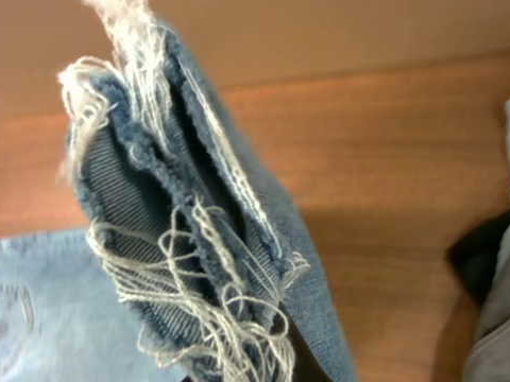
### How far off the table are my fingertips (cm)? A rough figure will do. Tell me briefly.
To bring its tips level with the table, the hand must descend 29cm.

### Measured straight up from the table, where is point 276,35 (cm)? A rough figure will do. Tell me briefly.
Measured up from the table, point 276,35 is at 9cm.

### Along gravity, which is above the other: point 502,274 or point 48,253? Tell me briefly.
The one that's higher is point 502,274.

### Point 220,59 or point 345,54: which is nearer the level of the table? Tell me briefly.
Of point 220,59 and point 345,54, point 345,54 is lower.

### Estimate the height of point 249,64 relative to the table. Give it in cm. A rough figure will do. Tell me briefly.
Relative to the table, the height of point 249,64 is 4cm.

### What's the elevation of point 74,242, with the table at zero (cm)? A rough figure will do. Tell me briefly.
Relative to the table, the height of point 74,242 is 0cm.

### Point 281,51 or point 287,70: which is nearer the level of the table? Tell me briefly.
The one that's lower is point 287,70.

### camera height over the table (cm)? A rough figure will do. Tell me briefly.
The camera is 39cm above the table.

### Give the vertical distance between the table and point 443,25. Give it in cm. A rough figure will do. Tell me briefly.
Point 443,25 is 6cm above the table.

